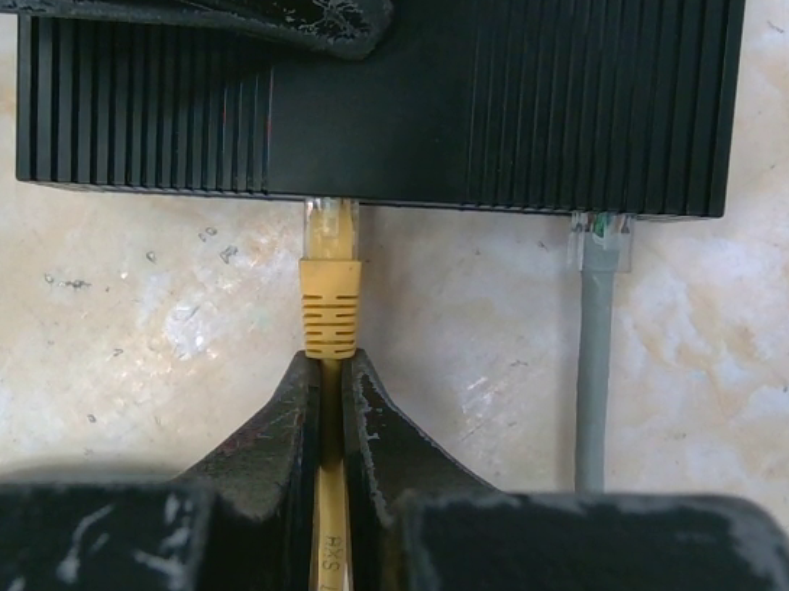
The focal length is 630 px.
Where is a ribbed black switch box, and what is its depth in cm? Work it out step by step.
Location: (539, 99)
Opposite edges: (19, 59), (736, 72)
Size in the image = sqrt((736 - 19)**2 + (72 - 59)**2) = 717 px
True size ~ 13.8 cm
Distance = focal length * true size / size in the image = 630 * 13.8 / 717 = 12.1 cm
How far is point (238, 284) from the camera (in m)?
0.15
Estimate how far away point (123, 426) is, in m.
0.15
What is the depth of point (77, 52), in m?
0.12
